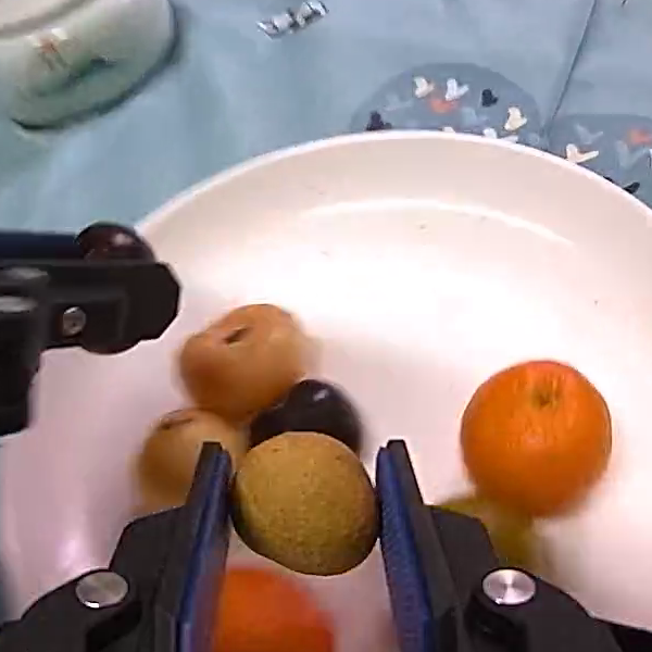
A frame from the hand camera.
**Which has more distance from the camera: the orange at (536, 429) or the brown fruit at (240, 365)?**
The brown fruit.

**In the real world, how wide is the brown fruit at (240, 365)?**
0.043 m.

**How far off is the plate from whoever took this picture?**
0.261 m.

**What's the length of the vector from the orange at (536, 429) to the brown fruit at (240, 365)?**
0.094 m.

